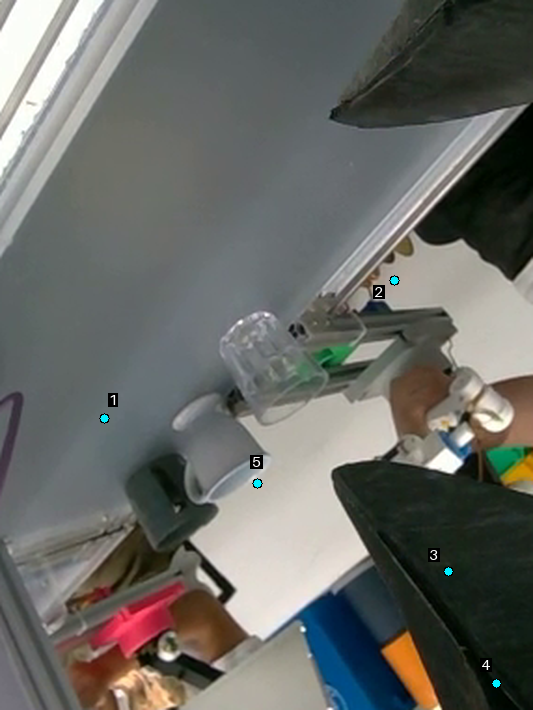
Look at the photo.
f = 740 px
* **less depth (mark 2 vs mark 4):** Mark 4.
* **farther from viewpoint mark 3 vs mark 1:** Mark 1.
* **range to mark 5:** 102.8 inches.
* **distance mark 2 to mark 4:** 88.4 inches.
